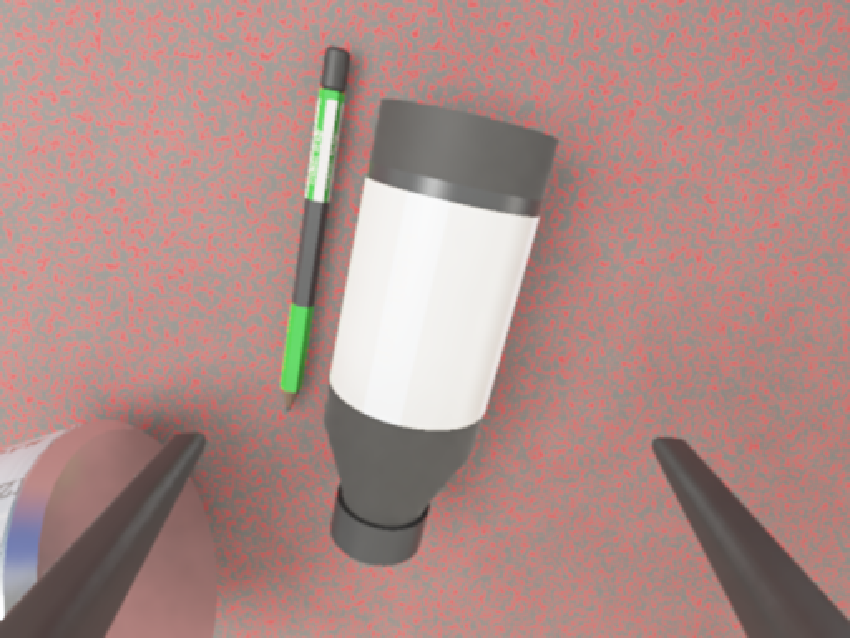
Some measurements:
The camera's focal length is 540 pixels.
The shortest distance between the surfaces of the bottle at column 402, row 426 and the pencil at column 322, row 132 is 0.014 m.
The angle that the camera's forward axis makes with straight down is 19 degrees.
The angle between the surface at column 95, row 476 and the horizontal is 90 degrees.
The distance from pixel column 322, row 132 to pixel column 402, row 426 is 0.084 m.
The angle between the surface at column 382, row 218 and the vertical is 40 degrees.
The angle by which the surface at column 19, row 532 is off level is 68 degrees.
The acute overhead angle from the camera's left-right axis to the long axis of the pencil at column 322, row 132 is 79 degrees.
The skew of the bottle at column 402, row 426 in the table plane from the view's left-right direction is 78 degrees.
